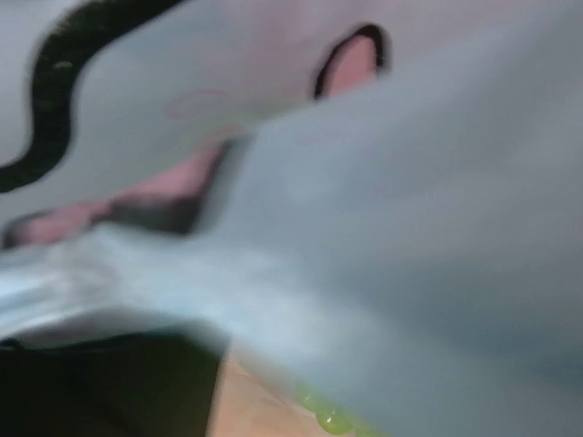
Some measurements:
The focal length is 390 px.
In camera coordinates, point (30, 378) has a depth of 5 cm.
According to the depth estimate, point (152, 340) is 7 cm from the camera.
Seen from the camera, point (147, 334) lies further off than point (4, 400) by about 3 cm.
